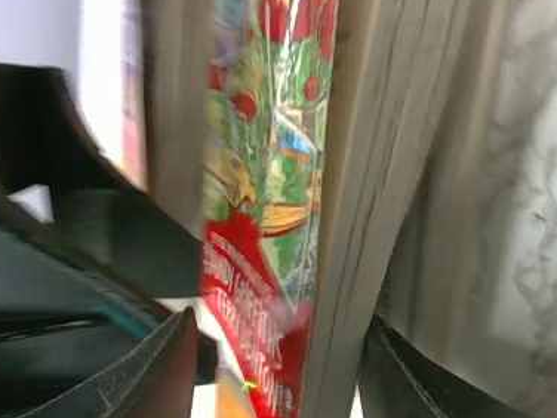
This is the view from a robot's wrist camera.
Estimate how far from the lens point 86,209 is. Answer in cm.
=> about 24.8 centimeters
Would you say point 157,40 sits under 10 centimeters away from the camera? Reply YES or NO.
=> NO
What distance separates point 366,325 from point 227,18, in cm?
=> about 10.7 centimeters
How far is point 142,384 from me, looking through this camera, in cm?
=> about 9.4 centimeters
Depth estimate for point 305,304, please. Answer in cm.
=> about 13.2 centimeters
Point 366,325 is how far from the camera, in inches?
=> about 5.3 inches
